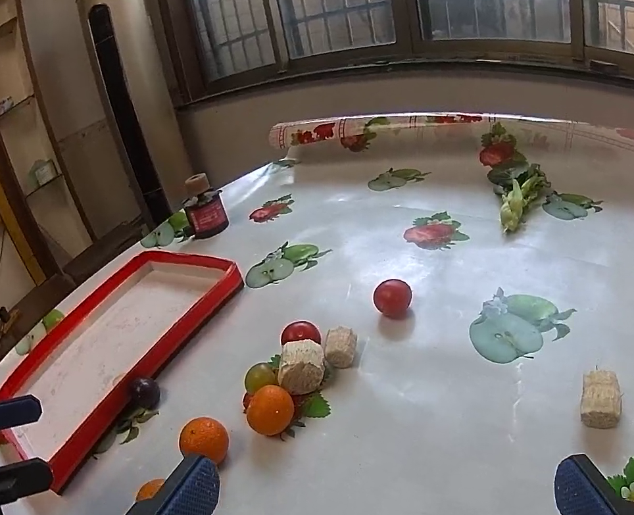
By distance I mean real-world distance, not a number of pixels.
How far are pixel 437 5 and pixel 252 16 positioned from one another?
40.26 inches

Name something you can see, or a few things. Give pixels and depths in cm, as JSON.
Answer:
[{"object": "round tabletop", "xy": [440, 479], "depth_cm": 20.6}, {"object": "fruit-printed oilcloth", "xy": [506, 254], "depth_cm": 38.5}, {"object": "tall standing air conditioner", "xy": [137, 97], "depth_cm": 182.7}]

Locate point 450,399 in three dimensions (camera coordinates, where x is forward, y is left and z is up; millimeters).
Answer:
(255, -91, -96)

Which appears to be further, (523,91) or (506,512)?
(523,91)

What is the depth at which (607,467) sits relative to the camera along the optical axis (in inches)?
6.83

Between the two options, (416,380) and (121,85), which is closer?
(416,380)

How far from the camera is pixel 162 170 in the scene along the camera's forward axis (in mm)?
2042

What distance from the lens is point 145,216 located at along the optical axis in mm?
2149

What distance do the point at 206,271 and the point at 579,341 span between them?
0.402 meters

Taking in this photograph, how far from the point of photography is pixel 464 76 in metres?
1.234

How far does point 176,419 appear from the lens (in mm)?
302

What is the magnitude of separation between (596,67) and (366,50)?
90.0 cm

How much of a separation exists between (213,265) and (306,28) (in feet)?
5.559

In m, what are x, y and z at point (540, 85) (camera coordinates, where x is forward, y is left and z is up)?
(1.078, -0.672, 0.593)

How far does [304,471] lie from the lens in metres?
0.235

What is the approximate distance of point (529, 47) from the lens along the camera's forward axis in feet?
3.700

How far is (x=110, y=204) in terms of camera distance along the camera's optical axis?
2189mm

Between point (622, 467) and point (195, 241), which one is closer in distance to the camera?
point (622, 467)
